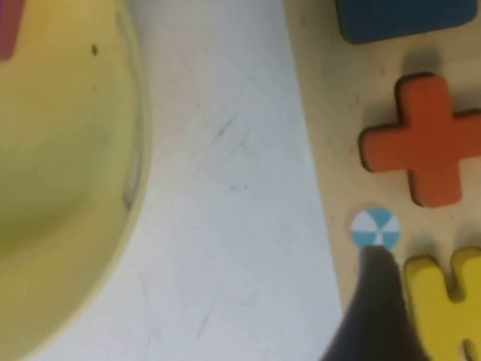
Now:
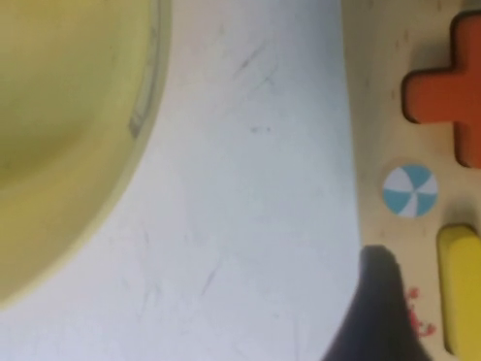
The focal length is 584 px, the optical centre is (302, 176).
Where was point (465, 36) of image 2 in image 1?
[407, 96]
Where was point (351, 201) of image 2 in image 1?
[325, 243]
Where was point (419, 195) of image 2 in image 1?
[384, 233]
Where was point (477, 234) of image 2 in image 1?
[438, 264]
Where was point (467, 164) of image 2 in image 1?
[422, 204]
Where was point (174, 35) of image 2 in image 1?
[157, 113]
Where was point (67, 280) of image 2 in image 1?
[78, 335]
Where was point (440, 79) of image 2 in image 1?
[389, 134]
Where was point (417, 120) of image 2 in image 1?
[374, 170]
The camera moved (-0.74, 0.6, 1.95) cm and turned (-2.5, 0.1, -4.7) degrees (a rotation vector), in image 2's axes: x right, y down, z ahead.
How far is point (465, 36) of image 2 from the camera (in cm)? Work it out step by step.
Match in image 1: (407, 96)
Lens distortion: small
With the camera's turn undone = (407, 96) rotated by (2.5, -0.1, 4.7) degrees = (414, 79)
Disparity in x = 414 - 465 = -51 px
Pixels from centre = 414 - 302 = 112 px
Depth = (focal length * move right - pixels from centre * move ahead) / disparity = (584 * (-0.74) - 112 * 1.95) / (-51) = (-432.16 - 218.4) / (-51) = -650.56 / (-51) = 12.8 cm
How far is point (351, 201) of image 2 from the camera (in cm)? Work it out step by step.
Match in image 1: (325, 243)
Lens distortion: small
With the camera's turn undone = (325, 243) rotated by (2.5, -0.1, 4.7) degrees = (319, 219)
Disparity in x = 319 - 351 = -32 px
Pixels from centre = 319 - 302 = 17 px
Depth = (focal length * move right - pixels from centre * move ahead) / disparity = (584 * (-0.74) - 17 * 1.95) / (-32) = (-432.16 - 33.15) / (-32) = -465.31 / (-32) = 14.5 cm
